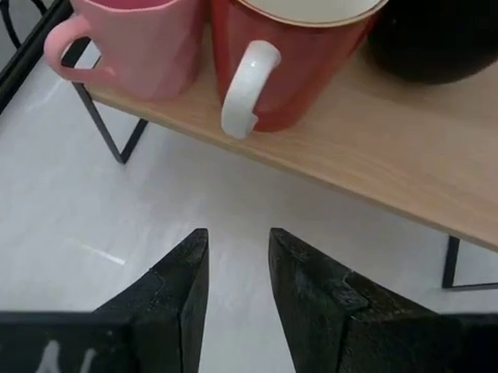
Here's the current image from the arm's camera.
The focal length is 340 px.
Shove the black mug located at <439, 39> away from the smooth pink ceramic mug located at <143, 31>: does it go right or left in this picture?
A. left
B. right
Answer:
B. right
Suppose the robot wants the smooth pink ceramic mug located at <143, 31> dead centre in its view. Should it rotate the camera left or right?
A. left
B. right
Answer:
A. left
